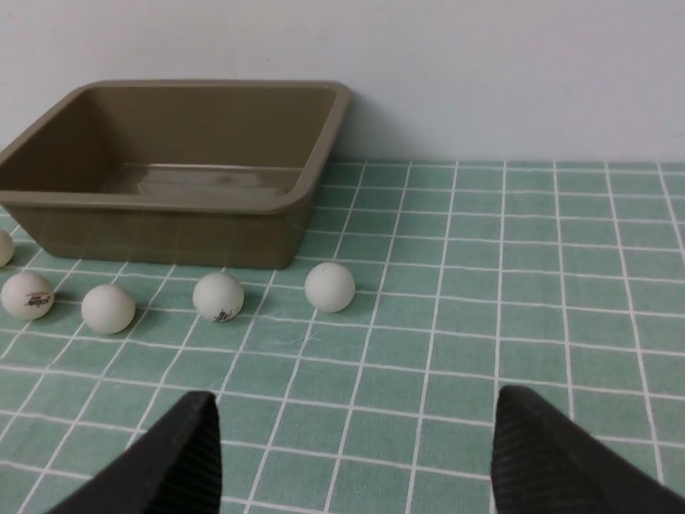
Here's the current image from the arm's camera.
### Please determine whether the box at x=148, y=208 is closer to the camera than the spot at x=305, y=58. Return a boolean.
True

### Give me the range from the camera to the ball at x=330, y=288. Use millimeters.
Around 499 mm.

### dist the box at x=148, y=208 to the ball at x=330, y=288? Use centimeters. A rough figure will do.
Around 16 cm.

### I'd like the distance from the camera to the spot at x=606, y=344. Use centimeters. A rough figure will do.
Around 47 cm.

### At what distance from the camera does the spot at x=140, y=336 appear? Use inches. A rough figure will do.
Around 21 in.

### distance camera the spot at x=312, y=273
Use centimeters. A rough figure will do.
Around 51 cm.

